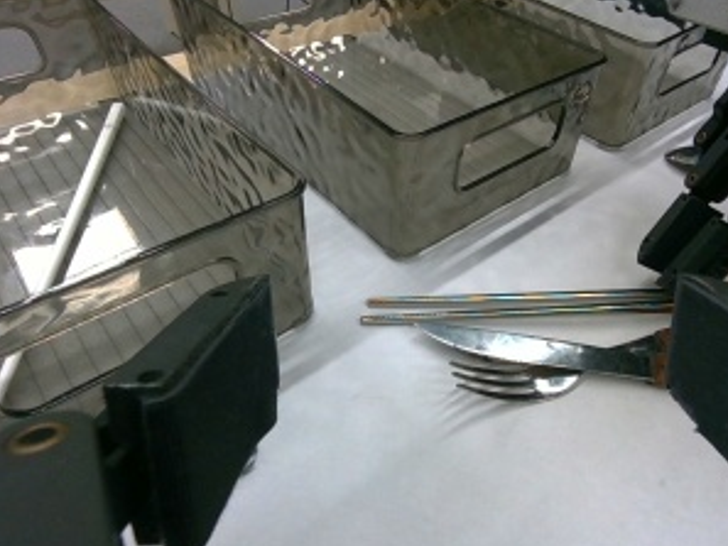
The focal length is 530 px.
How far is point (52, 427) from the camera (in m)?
0.06
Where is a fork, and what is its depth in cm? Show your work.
Position in the image: (513, 383)
Opposite edges: (455, 375), (574, 388)
Size in pixels = √((574 - 455)² + (388 - 375)²) = 120 px
True size ≈ 5.2 cm
Distance from the camera = focal length · true size / size in pixels = 530 · 5.2 / 120 = 23.0 cm
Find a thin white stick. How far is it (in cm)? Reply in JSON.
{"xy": [94, 170], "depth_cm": 30.4}
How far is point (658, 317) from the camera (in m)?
0.27
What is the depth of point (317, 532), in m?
0.18
